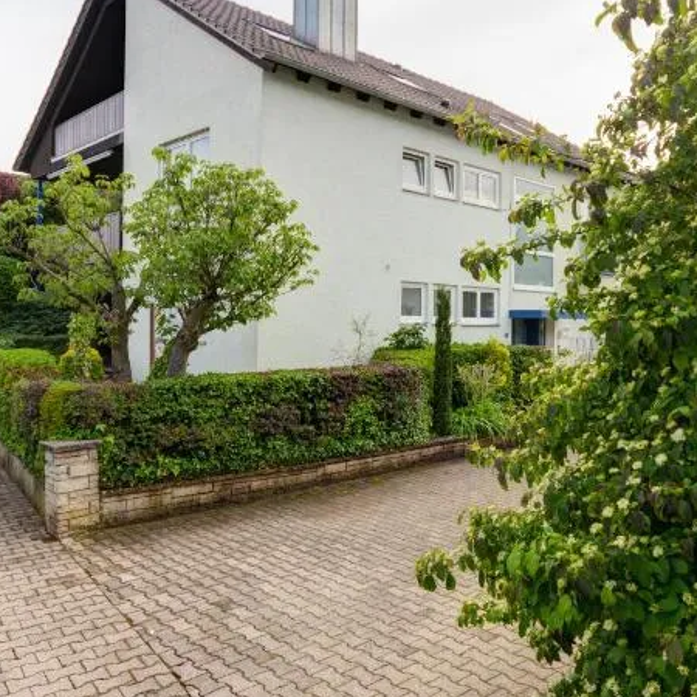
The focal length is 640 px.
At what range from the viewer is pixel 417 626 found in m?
5.11

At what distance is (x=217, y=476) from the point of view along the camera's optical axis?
27.0 feet

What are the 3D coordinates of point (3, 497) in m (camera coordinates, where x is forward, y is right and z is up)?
(8.83, -4.66, -2.01)

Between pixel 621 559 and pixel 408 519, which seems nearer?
pixel 621 559

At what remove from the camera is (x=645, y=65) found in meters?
2.64

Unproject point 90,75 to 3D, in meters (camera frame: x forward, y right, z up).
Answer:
(18.03, -7.40, 7.86)

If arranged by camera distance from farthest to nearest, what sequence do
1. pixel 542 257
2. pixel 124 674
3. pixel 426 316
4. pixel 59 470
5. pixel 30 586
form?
pixel 542 257 > pixel 426 316 > pixel 59 470 > pixel 30 586 > pixel 124 674

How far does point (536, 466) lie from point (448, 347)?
8638 millimetres

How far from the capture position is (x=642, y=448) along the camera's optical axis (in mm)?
2269

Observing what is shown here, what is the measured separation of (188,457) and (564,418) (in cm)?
608

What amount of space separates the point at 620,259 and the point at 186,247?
259 inches

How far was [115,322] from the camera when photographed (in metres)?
9.78

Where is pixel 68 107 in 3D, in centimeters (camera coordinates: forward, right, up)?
(1914, -849, 733)

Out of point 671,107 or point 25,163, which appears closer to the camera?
point 671,107

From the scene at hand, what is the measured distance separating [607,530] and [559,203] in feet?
4.91

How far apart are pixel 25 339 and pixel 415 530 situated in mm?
13926

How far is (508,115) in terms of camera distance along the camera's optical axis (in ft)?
75.8

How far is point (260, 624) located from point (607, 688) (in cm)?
343

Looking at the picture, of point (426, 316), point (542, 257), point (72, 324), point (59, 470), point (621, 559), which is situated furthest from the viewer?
point (542, 257)

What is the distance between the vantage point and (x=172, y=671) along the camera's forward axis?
177 inches

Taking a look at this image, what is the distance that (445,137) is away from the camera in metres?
15.5

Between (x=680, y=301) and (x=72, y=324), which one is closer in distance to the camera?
(x=680, y=301)

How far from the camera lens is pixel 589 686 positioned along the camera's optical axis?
2.43 metres
